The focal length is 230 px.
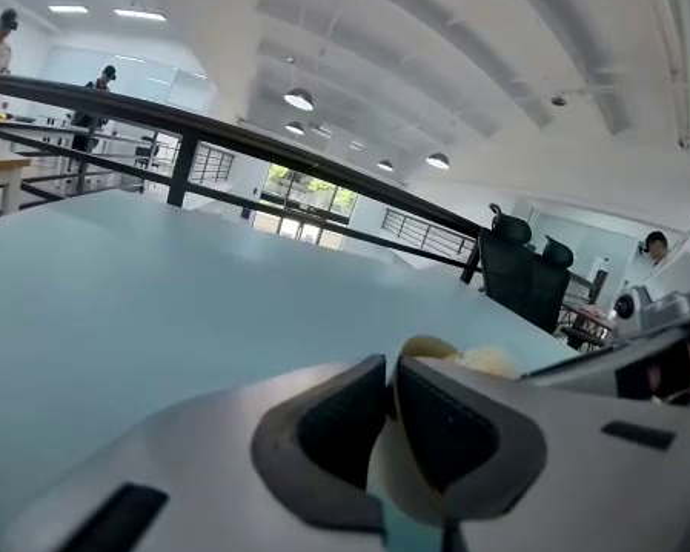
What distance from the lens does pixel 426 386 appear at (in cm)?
8.9

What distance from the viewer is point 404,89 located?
3.688 m

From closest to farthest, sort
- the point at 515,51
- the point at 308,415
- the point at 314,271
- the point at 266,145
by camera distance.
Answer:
the point at 308,415 → the point at 314,271 → the point at 266,145 → the point at 515,51

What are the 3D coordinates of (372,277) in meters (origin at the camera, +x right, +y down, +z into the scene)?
(0.068, 0.004, 0.581)

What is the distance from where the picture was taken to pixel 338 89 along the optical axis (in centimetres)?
432.6

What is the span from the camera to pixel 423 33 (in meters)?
2.209

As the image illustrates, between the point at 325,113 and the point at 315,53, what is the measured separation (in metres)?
2.135

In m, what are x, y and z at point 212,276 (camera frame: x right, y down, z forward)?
(-0.200, 0.004, 0.341)

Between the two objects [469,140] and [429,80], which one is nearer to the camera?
[429,80]

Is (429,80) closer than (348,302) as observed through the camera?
No

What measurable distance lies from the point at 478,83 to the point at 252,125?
237.95 inches

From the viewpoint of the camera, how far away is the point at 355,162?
22.578ft

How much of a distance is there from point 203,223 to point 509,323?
832 mm

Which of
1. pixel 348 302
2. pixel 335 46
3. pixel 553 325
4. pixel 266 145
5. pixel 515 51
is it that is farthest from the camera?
pixel 335 46

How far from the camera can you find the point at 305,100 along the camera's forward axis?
3283mm

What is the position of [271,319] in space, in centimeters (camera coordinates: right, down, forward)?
(-9.4, 5.5, 29.8)

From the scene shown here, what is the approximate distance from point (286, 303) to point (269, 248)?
23.7 centimetres

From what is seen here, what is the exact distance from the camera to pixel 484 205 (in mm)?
4536

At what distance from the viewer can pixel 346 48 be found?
118.52 inches

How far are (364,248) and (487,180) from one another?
11.494 feet

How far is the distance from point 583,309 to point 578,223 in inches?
155.82

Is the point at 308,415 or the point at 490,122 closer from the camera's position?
the point at 308,415

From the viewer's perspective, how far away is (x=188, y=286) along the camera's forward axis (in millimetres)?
291
